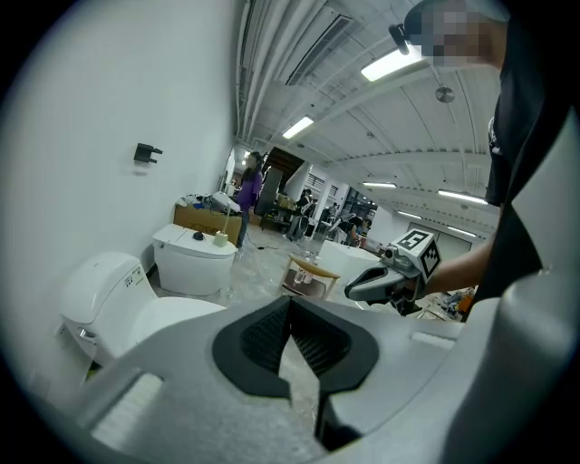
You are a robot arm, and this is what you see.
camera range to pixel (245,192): 6.7 feet
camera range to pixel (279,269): 7.0 feet
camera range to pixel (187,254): 2.9 feet
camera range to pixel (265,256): 8.0 feet
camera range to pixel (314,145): 11.9 feet
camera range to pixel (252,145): 14.5 feet
